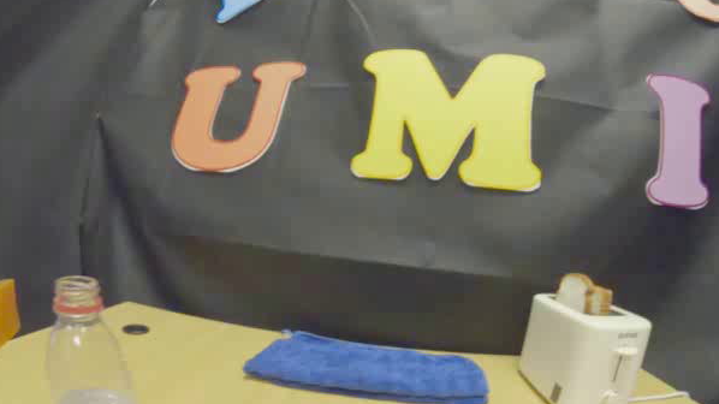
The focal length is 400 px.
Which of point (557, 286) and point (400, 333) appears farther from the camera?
point (400, 333)

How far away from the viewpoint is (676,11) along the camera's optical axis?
0.578m

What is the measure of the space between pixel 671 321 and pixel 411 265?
55.7 centimetres

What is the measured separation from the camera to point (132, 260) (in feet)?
2.745

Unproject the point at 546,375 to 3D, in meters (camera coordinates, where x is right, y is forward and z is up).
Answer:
(0.284, 0.487, -0.296)

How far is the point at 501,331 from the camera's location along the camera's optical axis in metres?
0.660

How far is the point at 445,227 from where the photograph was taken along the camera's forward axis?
27.42 inches

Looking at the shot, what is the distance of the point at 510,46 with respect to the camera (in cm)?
71.3

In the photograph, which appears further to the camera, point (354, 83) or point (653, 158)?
point (354, 83)

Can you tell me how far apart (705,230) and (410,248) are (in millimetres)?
604

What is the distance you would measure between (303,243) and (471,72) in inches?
20.11

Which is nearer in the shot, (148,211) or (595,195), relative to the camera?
(595,195)

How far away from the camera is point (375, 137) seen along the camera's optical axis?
76.4 centimetres

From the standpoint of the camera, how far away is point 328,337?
73.0 centimetres

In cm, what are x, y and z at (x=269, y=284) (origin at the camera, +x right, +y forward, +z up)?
(-18.5, 75.7, -18.4)

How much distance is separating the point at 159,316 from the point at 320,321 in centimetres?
37.0

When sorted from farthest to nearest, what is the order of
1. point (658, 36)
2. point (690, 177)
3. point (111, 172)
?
point (111, 172), point (658, 36), point (690, 177)

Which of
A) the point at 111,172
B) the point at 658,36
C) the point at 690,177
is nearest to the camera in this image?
the point at 690,177

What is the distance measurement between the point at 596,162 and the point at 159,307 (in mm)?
1010

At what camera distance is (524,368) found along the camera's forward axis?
57.0cm

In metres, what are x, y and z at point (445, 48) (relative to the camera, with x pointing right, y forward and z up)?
(0.169, 0.747, 0.371)

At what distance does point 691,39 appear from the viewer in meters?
0.561

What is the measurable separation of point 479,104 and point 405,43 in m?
0.229
